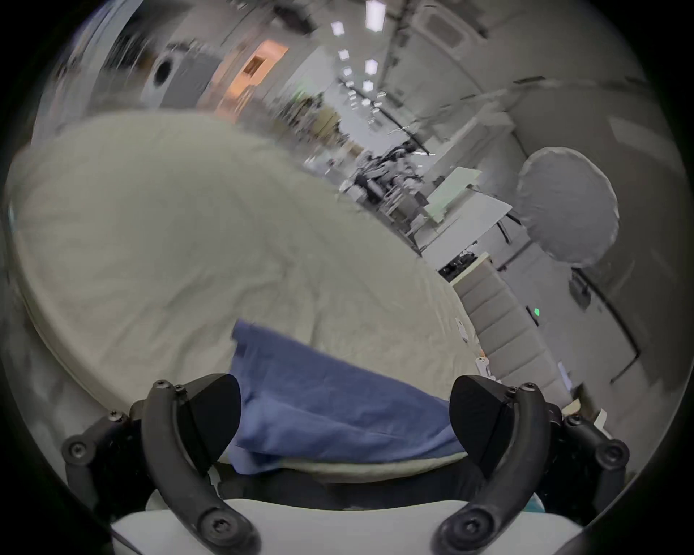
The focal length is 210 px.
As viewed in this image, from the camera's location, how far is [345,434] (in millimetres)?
221

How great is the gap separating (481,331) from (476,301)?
0.724 ft

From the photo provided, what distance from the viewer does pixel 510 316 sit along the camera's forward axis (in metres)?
0.925

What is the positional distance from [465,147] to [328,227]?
6461 millimetres

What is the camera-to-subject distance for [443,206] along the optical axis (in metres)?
3.674

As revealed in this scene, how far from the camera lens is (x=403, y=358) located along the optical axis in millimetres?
433

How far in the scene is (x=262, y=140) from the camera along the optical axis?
805 millimetres

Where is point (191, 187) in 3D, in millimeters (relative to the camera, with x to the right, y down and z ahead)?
(-314, -182, 309)

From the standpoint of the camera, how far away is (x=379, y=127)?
5.712 m

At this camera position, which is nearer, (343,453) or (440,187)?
(343,453)

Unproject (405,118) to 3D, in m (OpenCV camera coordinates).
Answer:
(2.033, -5.582, 5.595)

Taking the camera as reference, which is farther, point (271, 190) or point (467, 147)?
point (467, 147)

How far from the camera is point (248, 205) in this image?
0.406 meters

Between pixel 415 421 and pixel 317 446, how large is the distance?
20.5 centimetres

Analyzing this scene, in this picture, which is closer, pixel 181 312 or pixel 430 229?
pixel 181 312

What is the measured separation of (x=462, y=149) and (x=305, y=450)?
22.550 ft

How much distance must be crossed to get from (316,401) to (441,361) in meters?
0.474

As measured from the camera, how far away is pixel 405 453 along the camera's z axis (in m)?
0.243

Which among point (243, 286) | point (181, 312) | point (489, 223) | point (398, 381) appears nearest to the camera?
point (181, 312)

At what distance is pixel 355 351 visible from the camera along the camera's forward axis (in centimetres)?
34.6

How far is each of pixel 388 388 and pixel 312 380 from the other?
148 millimetres

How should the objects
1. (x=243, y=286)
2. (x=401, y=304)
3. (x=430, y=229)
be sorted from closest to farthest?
1. (x=243, y=286)
2. (x=401, y=304)
3. (x=430, y=229)

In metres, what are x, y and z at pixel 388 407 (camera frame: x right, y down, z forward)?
(0.067, 0.211, 0.292)
